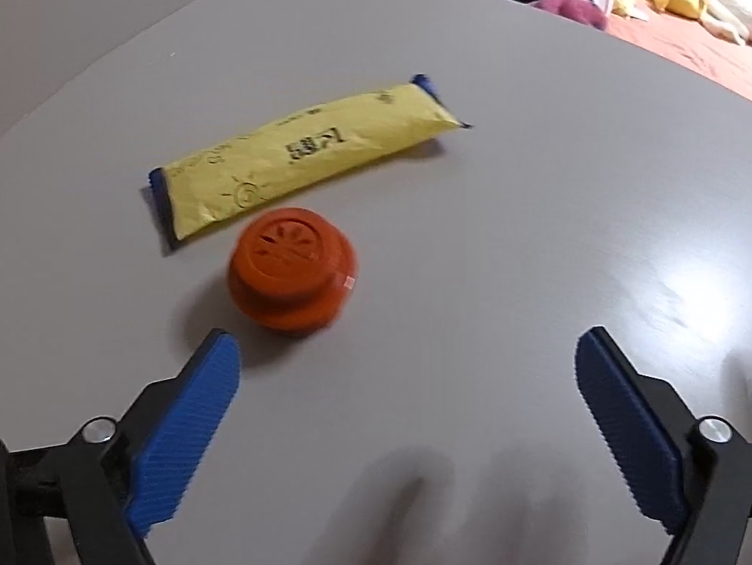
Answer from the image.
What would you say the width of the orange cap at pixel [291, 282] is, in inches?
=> About 1.6 inches.
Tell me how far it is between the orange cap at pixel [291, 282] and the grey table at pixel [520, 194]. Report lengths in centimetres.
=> About 11.9 centimetres.
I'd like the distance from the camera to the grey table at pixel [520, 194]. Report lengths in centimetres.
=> About 21.2 centimetres.
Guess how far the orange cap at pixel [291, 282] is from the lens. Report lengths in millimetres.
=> About 138 millimetres.
